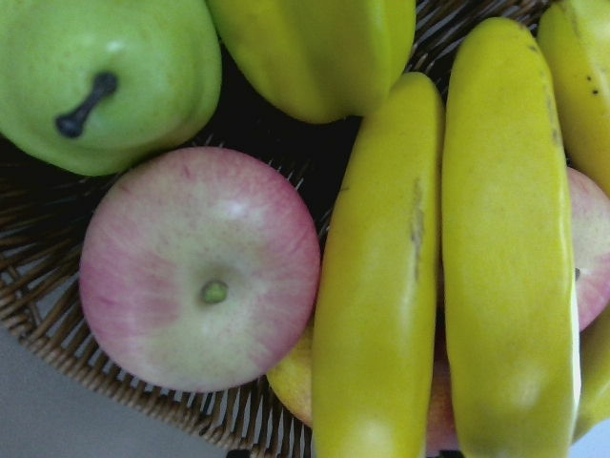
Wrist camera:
<question>Is the basket at <48, 325> farther from the camera than the spot at pixel <113, 255>, or is it the other way around?</question>
<answer>basket at <48, 325></answer>
<question>I'd like the distance from the camera to the spot at pixel <478, 313>. In centimeters, please. Number only.</question>
<answer>13.3</answer>
<question>Based on this photo, what's the distance between the spot at pixel <337, 95> and the basket at <48, 325>? In centimeters, please. Number only.</question>
<answer>13.2</answer>
<question>Say the depth of the spot at pixel <66, 315>. In centimeters, please. Number only.</question>
<answer>16.6</answer>
